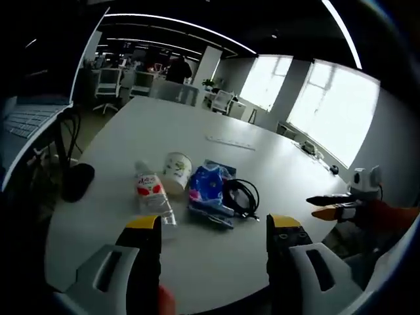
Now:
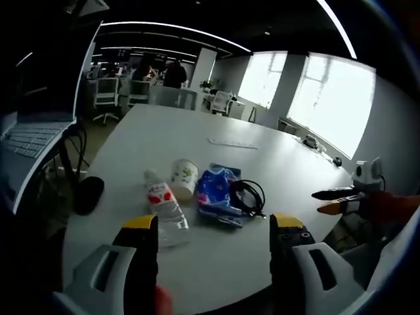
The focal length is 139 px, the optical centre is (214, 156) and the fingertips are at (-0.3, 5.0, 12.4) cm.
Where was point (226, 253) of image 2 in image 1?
[215, 254]
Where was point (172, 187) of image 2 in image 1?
[162, 180]
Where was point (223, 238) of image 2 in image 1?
[213, 238]
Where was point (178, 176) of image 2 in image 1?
[170, 169]
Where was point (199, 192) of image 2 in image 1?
[191, 188]
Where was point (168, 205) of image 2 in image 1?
[156, 199]
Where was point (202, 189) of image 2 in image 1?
[194, 185]
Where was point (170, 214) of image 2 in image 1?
[157, 208]
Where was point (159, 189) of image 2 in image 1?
[149, 181]
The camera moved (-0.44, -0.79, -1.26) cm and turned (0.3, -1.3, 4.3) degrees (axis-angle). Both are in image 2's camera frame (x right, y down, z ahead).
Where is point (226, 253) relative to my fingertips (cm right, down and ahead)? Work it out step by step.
Match in image 1: (215, 254)
Lens distortion: too large to triangulate
Depth by eye ~ 21.3 cm
Right of the camera ~ 2.4 cm
Down from the camera ~ 18.2 cm
Offset = (right, down, depth) - fingertips = (2.4, 18.2, 21.3) - (-0.3, 5.0, 12.4) = (2.7, 13.2, 8.9) cm
Between the fingers? no
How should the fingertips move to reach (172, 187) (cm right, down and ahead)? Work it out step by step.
Match in image 1: (162, 180)
Lens distortion: small
With the camera's turn undone = (162, 180) rotated by (-0.3, 1.3, -4.3) degrees = (167, 184)
Parallax in x = 167 - 172 = -5 px, too small to triangulate
Depth by eye ~ 27.1 cm
Right of the camera ~ -8.6 cm
Down from the camera ~ 6.3 cm
Offset = (right, down, depth) - fingertips = (-8.6, 6.3, 27.1) - (-0.3, 5.0, 12.4) = (-8.3, 1.3, 14.7) cm
Between the fingers? no
